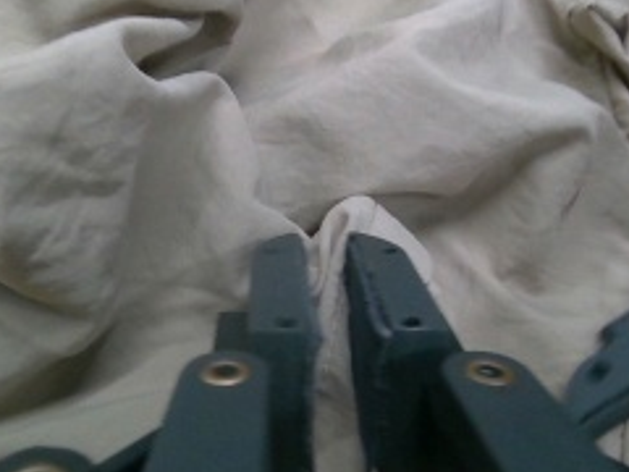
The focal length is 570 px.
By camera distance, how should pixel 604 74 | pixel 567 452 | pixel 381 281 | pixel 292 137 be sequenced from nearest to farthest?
1. pixel 567 452
2. pixel 381 281
3. pixel 292 137
4. pixel 604 74

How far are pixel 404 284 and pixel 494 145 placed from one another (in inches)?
2.91

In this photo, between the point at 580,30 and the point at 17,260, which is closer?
the point at 17,260

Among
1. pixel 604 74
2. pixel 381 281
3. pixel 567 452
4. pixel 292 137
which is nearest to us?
pixel 567 452

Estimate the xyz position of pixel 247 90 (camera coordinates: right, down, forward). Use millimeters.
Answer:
(-16, -35, 138)

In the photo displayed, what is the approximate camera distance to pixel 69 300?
3.07 inches

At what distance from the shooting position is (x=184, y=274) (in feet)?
0.32

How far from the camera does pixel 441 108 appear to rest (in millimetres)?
141

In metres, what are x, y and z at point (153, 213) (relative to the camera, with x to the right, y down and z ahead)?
(-0.026, -0.004, 0.089)

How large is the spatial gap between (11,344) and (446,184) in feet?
0.33

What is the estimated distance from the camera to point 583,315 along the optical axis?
0.14 metres

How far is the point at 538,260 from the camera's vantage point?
15.4 cm

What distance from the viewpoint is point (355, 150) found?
132 millimetres

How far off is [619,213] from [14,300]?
163mm

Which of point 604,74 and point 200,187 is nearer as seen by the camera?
point 200,187

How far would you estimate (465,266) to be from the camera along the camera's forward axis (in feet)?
0.47

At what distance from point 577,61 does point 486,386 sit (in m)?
0.19

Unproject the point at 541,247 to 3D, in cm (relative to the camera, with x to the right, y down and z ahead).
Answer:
(5.9, 0.3, 15.5)

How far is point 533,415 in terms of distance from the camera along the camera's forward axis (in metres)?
0.06

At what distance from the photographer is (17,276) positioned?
0.238ft

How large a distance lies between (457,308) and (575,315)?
3.1 cm

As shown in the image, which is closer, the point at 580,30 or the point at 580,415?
the point at 580,415

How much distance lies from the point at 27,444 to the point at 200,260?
1.55 inches
